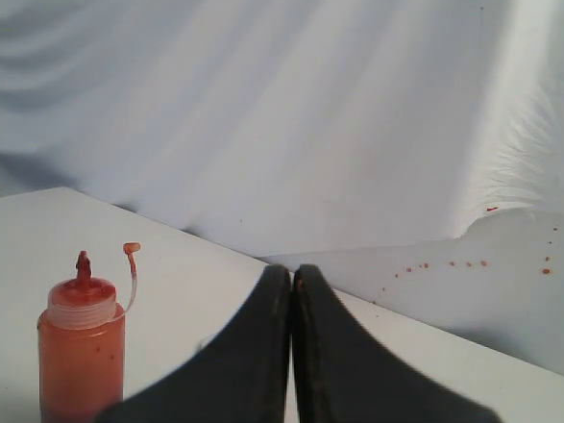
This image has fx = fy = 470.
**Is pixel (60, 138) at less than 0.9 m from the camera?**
No.

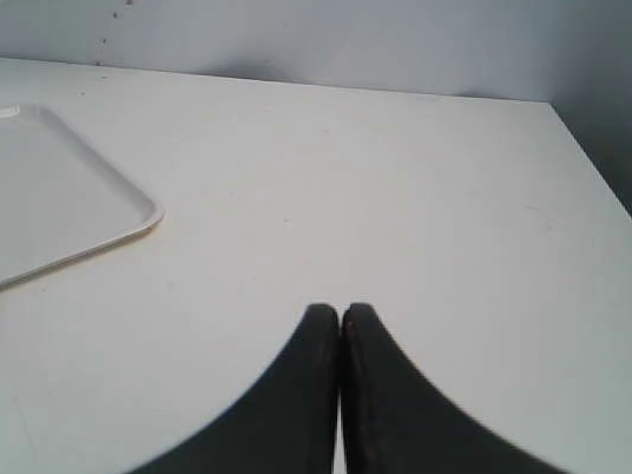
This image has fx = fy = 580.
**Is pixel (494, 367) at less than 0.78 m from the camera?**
Yes.

